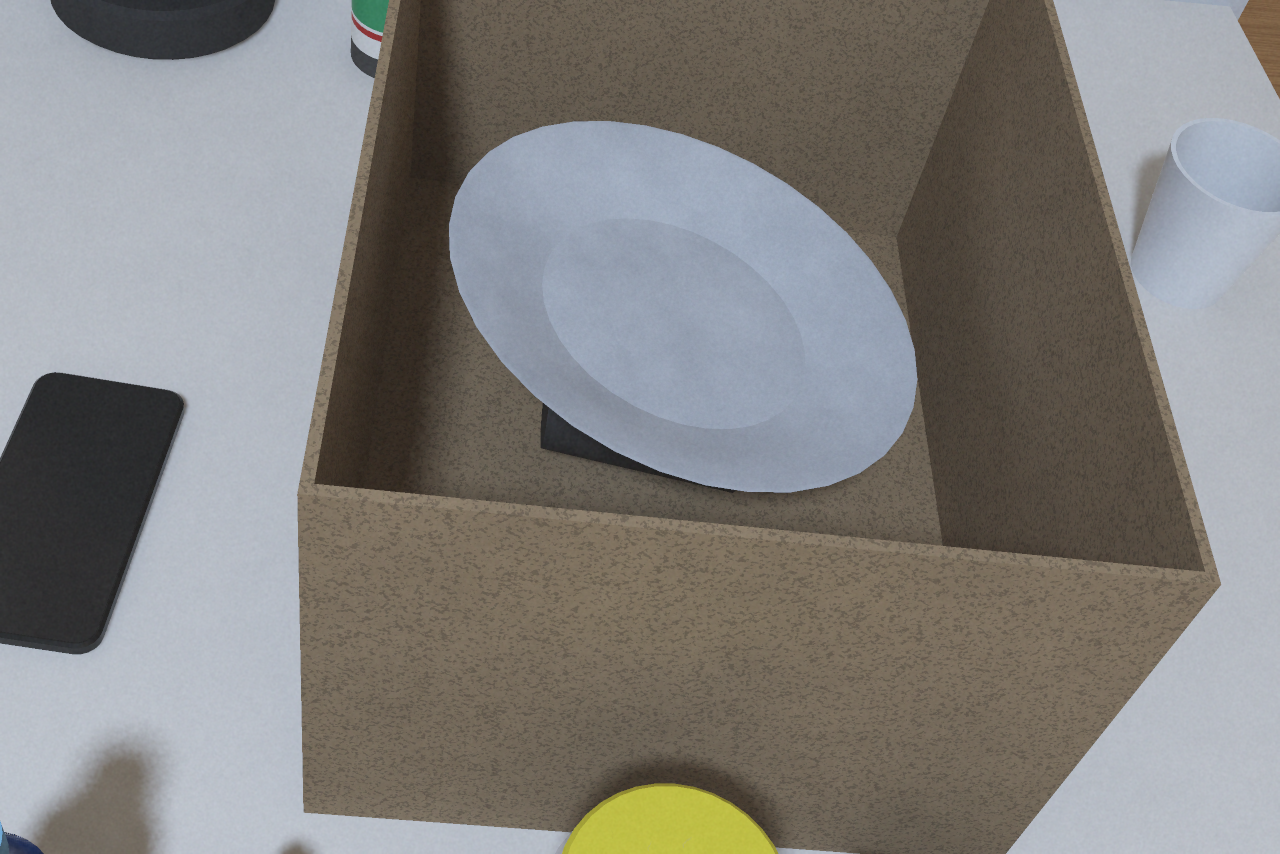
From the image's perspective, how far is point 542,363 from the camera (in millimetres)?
652

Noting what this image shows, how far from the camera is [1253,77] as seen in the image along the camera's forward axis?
1.10 meters

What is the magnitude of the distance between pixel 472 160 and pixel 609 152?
0.15 m

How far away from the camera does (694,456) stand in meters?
0.65

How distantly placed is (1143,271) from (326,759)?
584mm

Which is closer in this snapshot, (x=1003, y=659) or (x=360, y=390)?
(x=1003, y=659)

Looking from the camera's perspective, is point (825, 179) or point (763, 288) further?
point (825, 179)

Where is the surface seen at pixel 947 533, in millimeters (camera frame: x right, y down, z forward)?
(155, 54, 771)

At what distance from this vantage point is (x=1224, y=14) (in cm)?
114.9

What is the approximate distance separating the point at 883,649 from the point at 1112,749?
0.784 feet

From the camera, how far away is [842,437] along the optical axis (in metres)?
0.69

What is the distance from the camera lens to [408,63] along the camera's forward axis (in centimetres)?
74.4

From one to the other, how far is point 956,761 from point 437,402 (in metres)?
0.33

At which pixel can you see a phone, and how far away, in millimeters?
(77, 504), 704 millimeters

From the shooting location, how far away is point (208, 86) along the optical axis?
91.5 cm

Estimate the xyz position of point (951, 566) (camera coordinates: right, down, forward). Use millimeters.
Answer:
(101, 45, 497)

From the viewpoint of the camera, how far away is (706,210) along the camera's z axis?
30.33 inches

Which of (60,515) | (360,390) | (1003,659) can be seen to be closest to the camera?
(1003,659)
